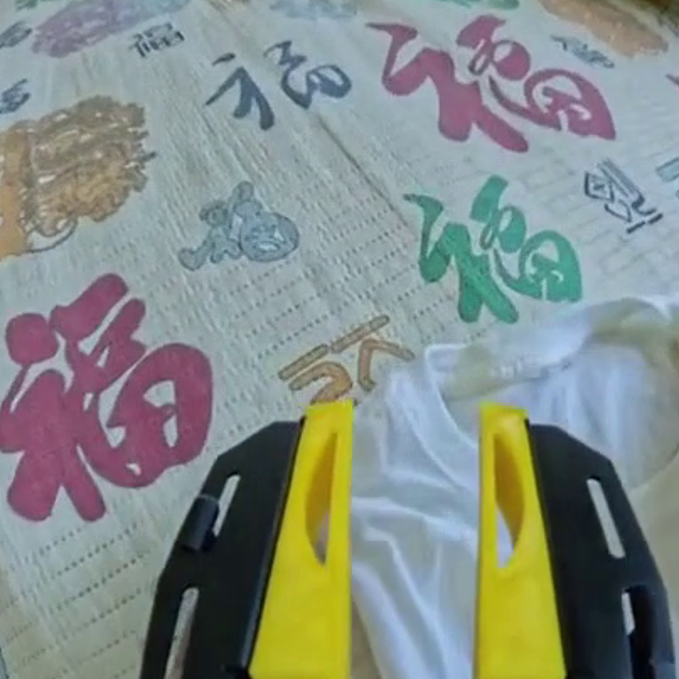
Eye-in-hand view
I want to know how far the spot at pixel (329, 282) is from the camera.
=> Approximately 26.3 cm
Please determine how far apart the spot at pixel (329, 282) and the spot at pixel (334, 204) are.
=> Approximately 5.6 cm
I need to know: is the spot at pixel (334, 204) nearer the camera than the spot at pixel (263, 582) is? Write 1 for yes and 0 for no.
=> 0
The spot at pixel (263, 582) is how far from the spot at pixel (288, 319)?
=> Approximately 18.8 cm
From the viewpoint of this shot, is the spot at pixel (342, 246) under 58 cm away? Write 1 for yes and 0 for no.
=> 1
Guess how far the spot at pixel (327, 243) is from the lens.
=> Approximately 27.5 cm
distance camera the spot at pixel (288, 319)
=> Approximately 25.3 cm
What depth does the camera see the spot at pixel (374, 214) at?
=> Approximately 28.5 cm
